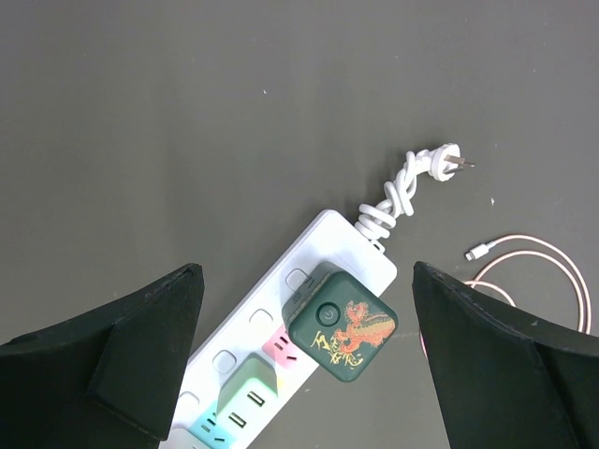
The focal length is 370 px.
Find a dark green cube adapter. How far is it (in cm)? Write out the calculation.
Pixel: (341, 327)
Endpoints: (308, 355), (366, 287)
Apparent size = √((366 − 308)² + (355 − 287)²) = 89 px
True size ≈ 5.5 cm
Distance = focal length × true size / apparent size = 370 × 5.5 / 89 = 22.9 cm
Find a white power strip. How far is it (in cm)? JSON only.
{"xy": [251, 323], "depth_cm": 27.7}
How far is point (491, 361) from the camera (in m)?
0.083
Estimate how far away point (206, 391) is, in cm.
27.5
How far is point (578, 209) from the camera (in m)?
0.347
